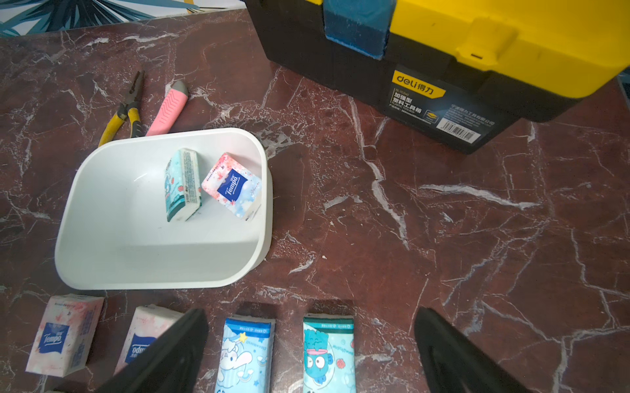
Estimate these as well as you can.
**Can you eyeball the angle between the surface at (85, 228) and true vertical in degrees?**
2°

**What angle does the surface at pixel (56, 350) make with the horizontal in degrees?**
4°

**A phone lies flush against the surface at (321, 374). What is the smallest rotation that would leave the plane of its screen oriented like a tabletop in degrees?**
1°

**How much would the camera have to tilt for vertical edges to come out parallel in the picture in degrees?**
73°

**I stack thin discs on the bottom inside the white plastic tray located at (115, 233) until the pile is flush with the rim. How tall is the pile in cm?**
6.1 cm

